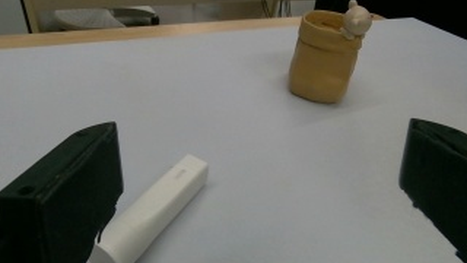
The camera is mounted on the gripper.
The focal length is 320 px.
width across the tan cup: 6.0 centimetres.
